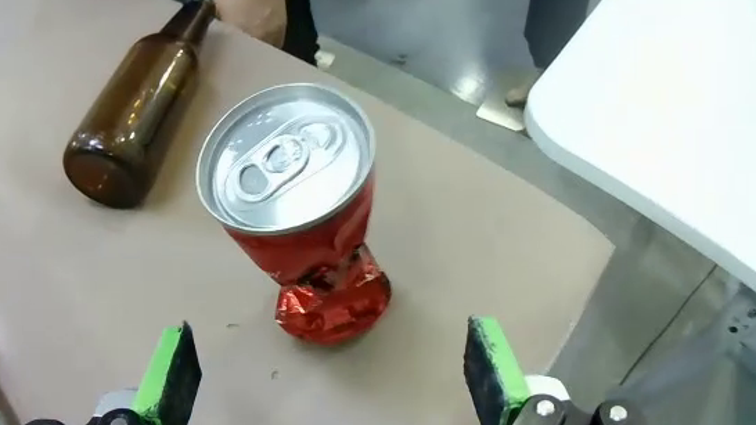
**Question:** If a text caption were centered exactly between the brown bottle seen at column 115, row 151 and the crushed red can seen at column 287, row 161, on which side of the caption would the brown bottle seen at column 115, row 151 be: left or right?
**Answer:** left

**Question:** Which would a tape measure from the camera show a bigger reading for, the brown bottle seen at column 115, row 151 or the crushed red can seen at column 287, row 161?
**Answer:** the brown bottle

**Question:** Suppose a hand passes sideways just in front of the lens, blocking the brown bottle seen at column 115, row 151 earlier than the crushed red can seen at column 287, row 161. From which side, right or left, did it enter?
**Answer:** left

